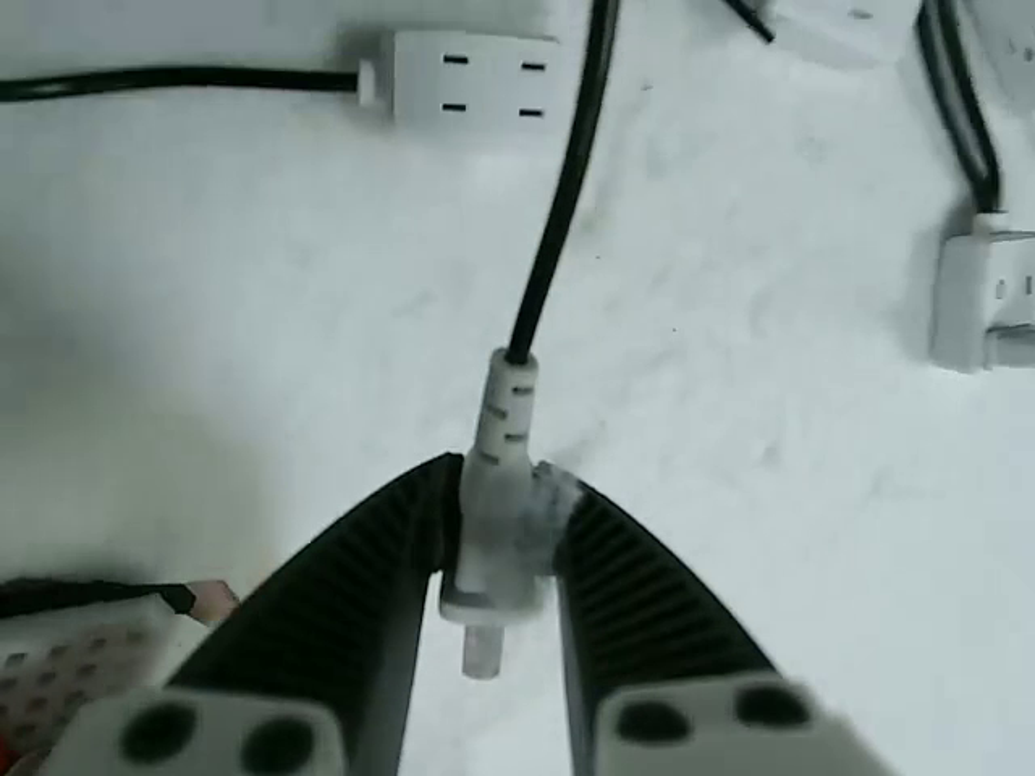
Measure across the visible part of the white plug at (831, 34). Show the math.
True span ≈ 4.1 cm
Opposite edges: (775, 34), (909, 34)
Span in the image = 909 − 775 = 134 px
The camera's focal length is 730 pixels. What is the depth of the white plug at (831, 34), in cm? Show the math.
Depth = focal length × true span ÷ span in the image = 730 × 4.1 ÷ 134 = 22.3 cm
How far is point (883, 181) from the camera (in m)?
0.256
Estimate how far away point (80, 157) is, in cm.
20.1
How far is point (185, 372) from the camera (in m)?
0.220
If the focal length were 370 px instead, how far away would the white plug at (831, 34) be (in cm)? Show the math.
Depth = focal length × true span ÷ span in the image = 370 × 4.1 ÷ 134 = 11.3 cm
